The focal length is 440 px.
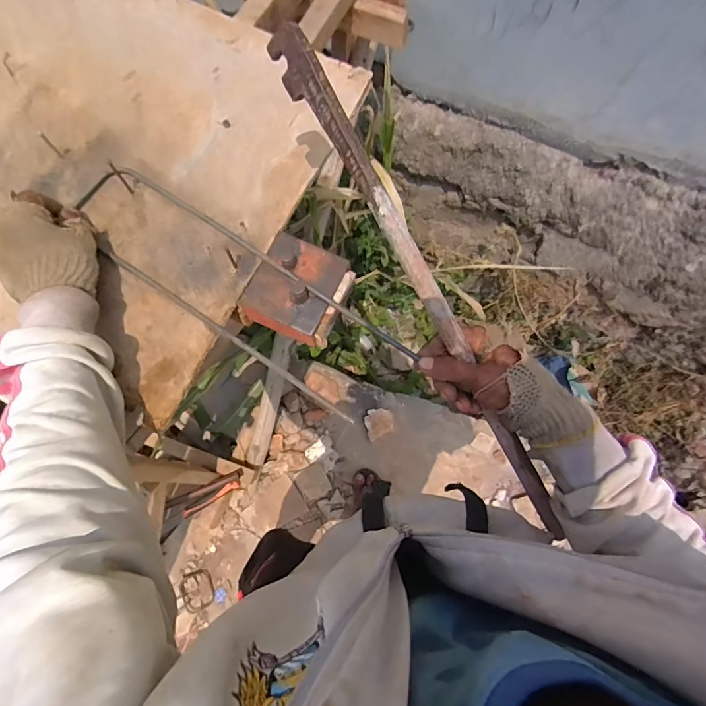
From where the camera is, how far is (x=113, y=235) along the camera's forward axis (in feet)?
1.636

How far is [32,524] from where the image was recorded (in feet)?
0.924

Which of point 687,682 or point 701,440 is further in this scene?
point 701,440

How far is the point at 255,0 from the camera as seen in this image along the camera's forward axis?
27.47 inches

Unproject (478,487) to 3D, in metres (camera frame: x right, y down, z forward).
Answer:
(0.409, 0.439, 1.422)

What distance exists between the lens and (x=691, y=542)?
1.228 feet

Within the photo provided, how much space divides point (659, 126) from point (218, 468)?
1.500m

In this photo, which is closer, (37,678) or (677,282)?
(37,678)

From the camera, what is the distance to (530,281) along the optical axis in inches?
62.93

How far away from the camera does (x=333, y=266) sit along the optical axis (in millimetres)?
494

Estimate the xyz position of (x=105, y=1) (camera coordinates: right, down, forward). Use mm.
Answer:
(-329, -467, 581)

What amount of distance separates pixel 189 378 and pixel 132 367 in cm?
6.2

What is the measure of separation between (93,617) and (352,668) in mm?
151

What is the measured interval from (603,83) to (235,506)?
1526 mm

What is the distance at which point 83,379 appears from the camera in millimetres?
374

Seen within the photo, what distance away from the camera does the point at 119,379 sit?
45.2 centimetres

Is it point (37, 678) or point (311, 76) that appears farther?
point (311, 76)

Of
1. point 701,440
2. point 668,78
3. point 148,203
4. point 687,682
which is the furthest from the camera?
point 701,440

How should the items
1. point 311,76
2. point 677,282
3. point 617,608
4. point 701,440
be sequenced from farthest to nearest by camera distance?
point 701,440
point 677,282
point 311,76
point 617,608

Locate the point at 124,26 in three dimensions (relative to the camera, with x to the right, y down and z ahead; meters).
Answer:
(-0.300, -0.428, 0.573)

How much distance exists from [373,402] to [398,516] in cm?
99.2

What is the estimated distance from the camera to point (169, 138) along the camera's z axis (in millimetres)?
535

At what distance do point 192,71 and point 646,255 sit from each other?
4.537 feet
